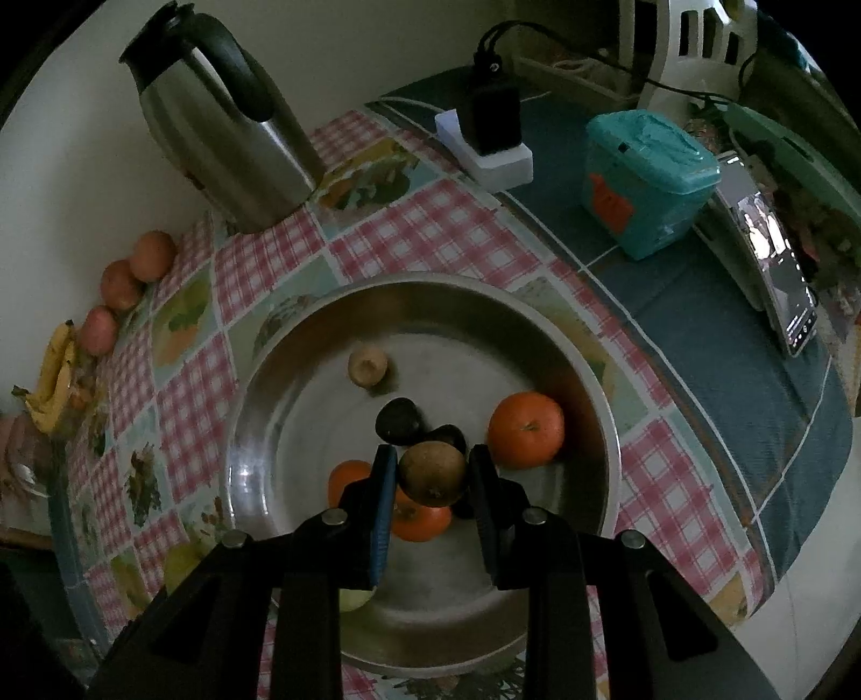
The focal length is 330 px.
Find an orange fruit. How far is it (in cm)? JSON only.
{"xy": [527, 424], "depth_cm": 15.0}
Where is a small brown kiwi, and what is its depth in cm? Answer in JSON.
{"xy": [431, 470], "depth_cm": 11.0}
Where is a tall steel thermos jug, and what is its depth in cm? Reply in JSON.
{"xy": [234, 142], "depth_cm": 20.2}
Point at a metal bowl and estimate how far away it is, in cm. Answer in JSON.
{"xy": [461, 343], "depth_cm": 19.9}
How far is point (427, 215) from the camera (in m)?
0.245
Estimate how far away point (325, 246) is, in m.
0.257
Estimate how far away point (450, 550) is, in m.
0.166
